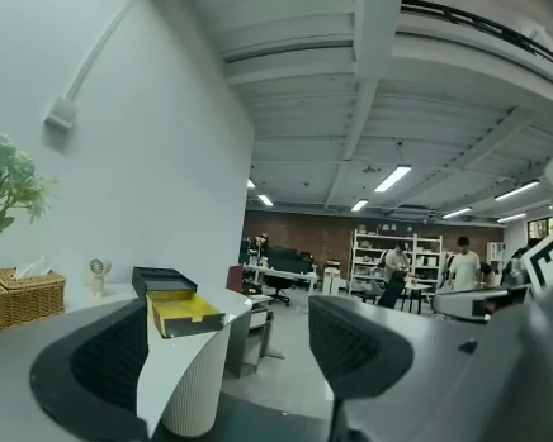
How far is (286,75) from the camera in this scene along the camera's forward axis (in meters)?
1.430

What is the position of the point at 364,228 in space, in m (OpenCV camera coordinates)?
(2.601, 0.244, 5.652)

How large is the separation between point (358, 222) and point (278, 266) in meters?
2.970

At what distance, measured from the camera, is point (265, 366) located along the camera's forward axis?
1.740m

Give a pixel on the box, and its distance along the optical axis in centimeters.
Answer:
(173, 308), 58.6 centimeters

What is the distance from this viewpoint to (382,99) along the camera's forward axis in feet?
6.118

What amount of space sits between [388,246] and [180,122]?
20.226ft

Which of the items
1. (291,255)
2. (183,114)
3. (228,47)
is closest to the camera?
(183,114)

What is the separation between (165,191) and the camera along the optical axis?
932 mm

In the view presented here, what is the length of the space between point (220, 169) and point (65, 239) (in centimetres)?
128.6

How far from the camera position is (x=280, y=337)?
8.246ft

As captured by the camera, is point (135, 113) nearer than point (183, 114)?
Yes

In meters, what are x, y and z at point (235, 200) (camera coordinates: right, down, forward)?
(-0.428, -0.212, 1.967)

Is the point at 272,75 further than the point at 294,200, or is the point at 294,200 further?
the point at 294,200

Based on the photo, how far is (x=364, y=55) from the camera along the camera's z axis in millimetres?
1113

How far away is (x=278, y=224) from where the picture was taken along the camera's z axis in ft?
18.480

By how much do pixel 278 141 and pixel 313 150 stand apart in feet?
2.103

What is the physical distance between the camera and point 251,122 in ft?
7.637
